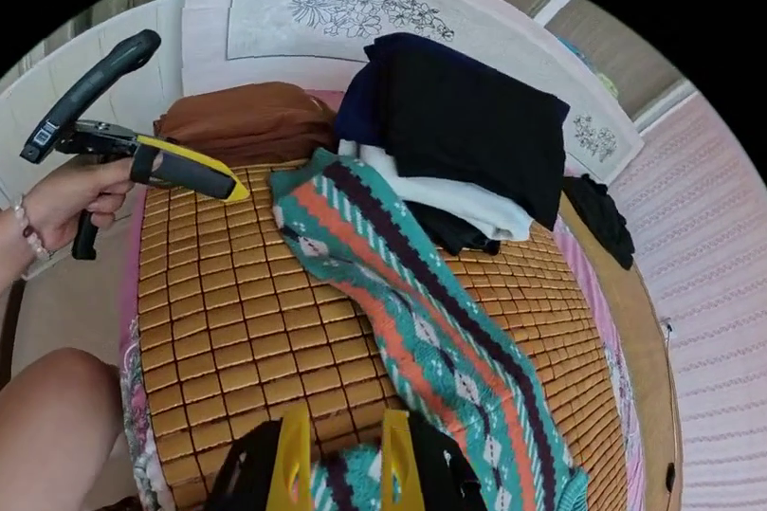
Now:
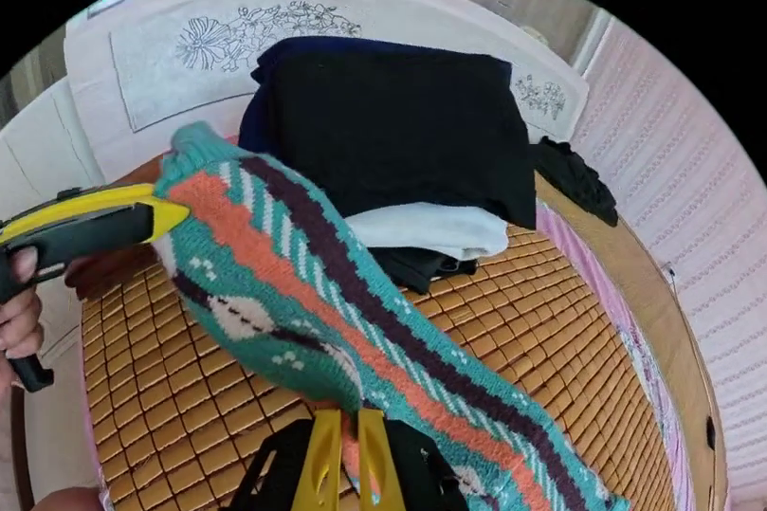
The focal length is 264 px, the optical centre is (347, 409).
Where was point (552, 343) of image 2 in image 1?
[546, 329]
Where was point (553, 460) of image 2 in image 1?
[533, 410]
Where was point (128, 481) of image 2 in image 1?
[166, 333]
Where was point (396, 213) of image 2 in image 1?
[453, 187]
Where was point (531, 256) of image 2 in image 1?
[543, 261]
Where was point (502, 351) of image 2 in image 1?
[506, 317]
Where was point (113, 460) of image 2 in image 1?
[154, 311]
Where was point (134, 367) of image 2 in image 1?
[197, 240]
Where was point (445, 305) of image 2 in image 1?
[469, 269]
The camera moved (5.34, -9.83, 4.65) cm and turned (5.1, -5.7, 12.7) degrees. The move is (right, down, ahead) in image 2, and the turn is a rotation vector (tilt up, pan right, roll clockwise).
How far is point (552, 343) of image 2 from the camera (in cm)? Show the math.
In image 1: (546, 329)
Lens distortion: too large to triangulate
Estimated depth ~ 33.9 cm
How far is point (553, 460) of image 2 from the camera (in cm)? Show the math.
In image 1: (533, 410)
Lens distortion: too large to triangulate
Estimated depth ~ 25.6 cm
